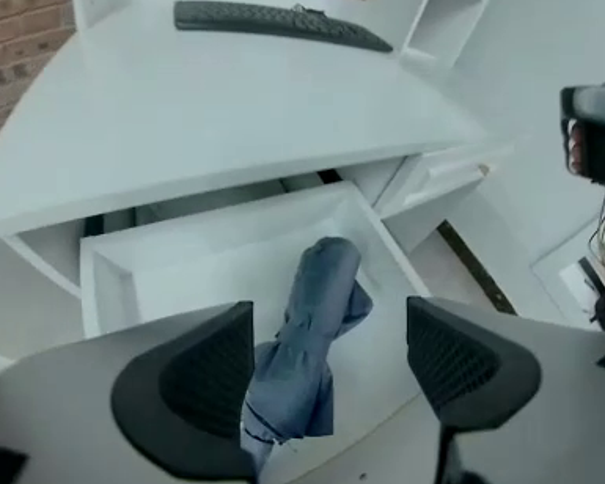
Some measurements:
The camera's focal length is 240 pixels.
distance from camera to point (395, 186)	29 cm
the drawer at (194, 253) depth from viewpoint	29 cm
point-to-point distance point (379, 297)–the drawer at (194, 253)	25 cm
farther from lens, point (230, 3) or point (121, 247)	point (230, 3)
